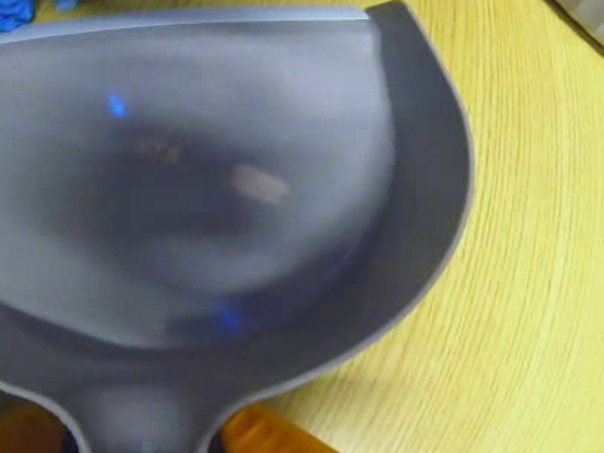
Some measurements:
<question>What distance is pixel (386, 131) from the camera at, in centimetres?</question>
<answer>Approximately 18.2 centimetres</answer>
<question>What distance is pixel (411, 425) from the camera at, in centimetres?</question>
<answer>Approximately 16.0 centimetres</answer>
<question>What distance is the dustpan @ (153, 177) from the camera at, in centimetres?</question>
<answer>Approximately 16.1 centimetres</answer>
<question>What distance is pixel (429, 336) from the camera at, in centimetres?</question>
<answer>Approximately 16.9 centimetres</answer>
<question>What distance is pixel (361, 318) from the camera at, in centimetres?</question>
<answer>Approximately 14.1 centimetres</answer>
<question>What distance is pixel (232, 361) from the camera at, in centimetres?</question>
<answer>Approximately 14.1 centimetres</answer>
